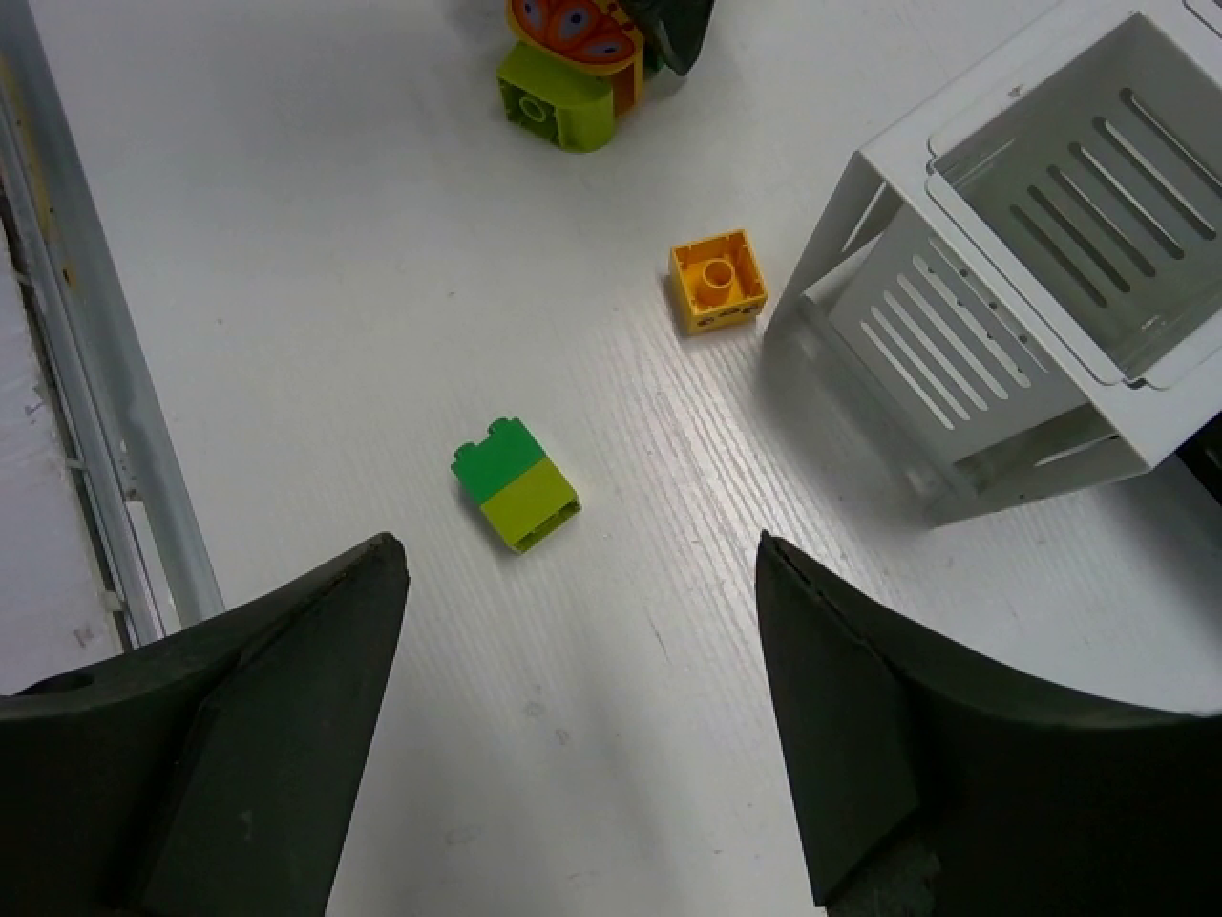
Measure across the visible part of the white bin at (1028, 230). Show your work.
Actual span ≈ 13.9 cm
Edges: (1001, 48), (1001, 507)
Apparent span = 507 - 48 = 459 px
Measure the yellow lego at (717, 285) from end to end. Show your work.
Actual span ≈ 3.6 cm
Edges: (706, 240), (727, 325)
Apparent span = sqrt((727 - 706)^2 + (325 - 240)^2) = 88 px
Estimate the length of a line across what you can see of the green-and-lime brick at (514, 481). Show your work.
Actual span ≈ 3.0 cm
Edges: (482, 507), (547, 457)
Apparent span = sqrt((547 - 482)^2 + (507 - 457)^2) = 82 px
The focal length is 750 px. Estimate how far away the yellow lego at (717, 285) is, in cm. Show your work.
Depth = focal length * actual span / apparent span = 750 * 3.6 / 88 = 30.7 cm
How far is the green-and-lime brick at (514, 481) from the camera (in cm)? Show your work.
Depth = focal length * actual span / apparent span = 750 * 3.0 / 82 = 27.4 cm
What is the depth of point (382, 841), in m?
0.283
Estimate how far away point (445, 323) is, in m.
0.324
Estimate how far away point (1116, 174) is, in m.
0.236
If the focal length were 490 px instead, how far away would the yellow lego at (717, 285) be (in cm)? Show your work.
Depth = focal length * actual span / apparent span = 490 * 3.6 / 88 = 20.0 cm
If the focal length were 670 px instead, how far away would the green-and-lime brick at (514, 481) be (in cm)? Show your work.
Depth = focal length * actual span / apparent span = 670 * 3.0 / 82 = 24.5 cm
